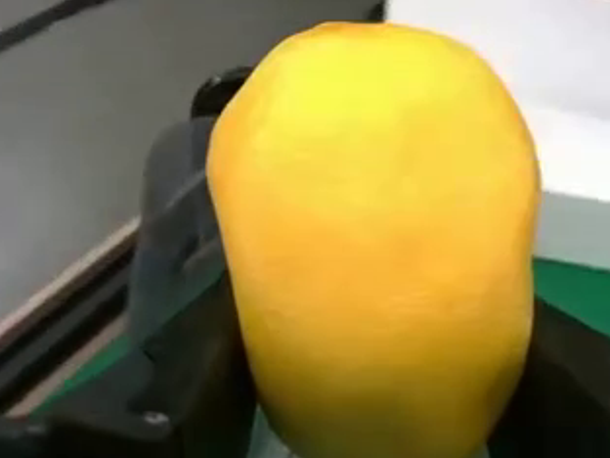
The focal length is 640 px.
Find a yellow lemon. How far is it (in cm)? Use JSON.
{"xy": [374, 163], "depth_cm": 7.3}
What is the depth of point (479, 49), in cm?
38.7
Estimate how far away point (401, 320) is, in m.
0.073
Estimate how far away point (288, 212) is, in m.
0.075
